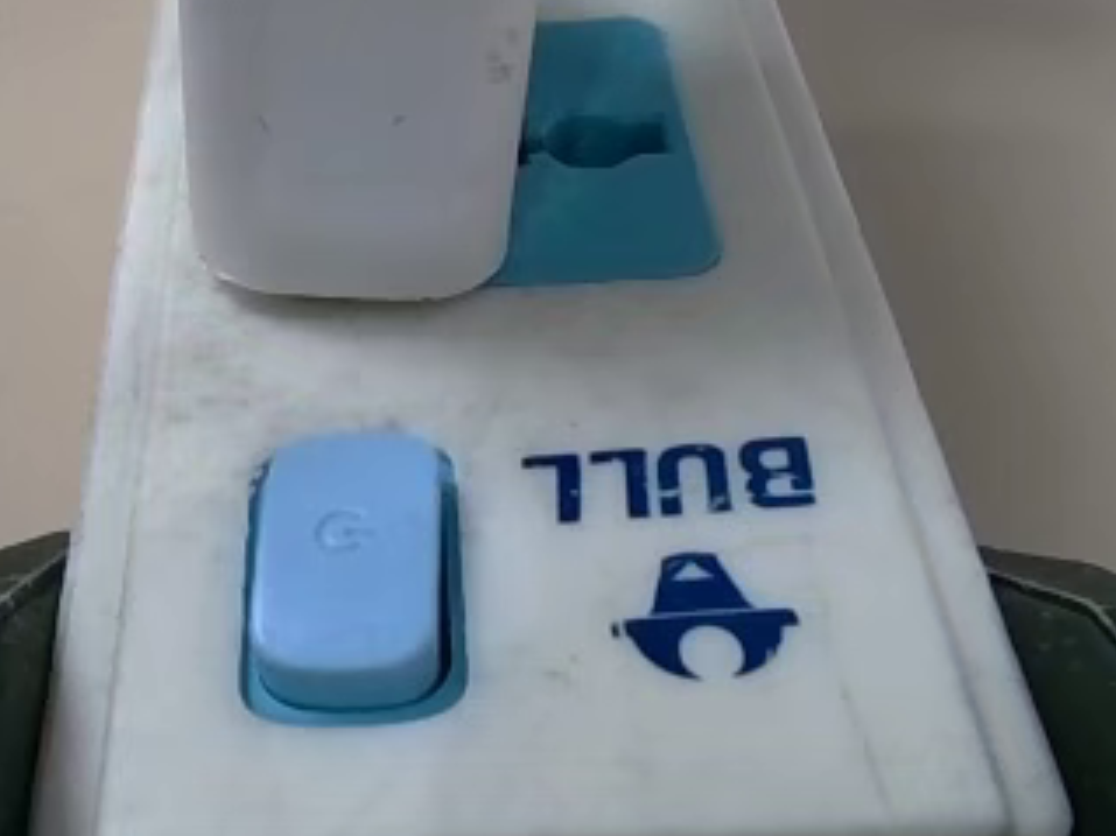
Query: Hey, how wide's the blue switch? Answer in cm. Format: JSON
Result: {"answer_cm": 1.2}
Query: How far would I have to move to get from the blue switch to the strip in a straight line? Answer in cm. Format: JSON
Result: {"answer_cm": 1.0}
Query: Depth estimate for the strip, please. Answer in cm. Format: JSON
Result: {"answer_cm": 7.9}
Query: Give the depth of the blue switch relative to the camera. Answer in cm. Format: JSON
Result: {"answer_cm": 8.0}
